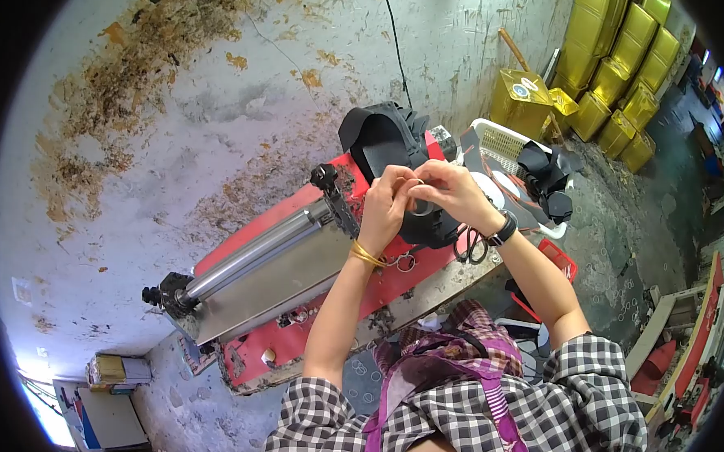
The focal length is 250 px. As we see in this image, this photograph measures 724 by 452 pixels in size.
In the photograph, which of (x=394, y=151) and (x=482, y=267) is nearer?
(x=394, y=151)

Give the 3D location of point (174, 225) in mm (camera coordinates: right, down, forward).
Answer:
(-775, -5, 820)

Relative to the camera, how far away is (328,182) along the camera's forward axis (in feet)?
1.331

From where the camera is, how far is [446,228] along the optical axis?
439mm

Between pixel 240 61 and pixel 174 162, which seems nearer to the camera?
pixel 240 61

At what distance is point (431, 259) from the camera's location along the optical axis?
0.616m

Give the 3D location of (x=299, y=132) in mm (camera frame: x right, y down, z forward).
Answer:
(-232, -344, 854)

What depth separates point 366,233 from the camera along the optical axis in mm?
333

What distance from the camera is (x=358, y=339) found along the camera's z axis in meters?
0.592

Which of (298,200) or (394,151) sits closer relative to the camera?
(394,151)

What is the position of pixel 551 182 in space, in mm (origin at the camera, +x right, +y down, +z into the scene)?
(685, -164, 709)

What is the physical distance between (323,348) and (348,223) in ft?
0.705

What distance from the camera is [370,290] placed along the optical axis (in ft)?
2.082

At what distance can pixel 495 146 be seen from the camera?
919mm

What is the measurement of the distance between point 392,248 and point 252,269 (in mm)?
321

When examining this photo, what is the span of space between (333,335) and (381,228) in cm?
16.2

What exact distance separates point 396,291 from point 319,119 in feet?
2.132

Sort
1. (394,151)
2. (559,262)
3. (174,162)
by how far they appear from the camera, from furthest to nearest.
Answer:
(559,262) > (174,162) > (394,151)

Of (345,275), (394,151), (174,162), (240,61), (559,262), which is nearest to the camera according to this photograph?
(345,275)

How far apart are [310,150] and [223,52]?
53.8cm

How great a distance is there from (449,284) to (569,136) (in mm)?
1693

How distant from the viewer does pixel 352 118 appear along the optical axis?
1.464ft

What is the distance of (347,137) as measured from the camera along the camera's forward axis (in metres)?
0.466
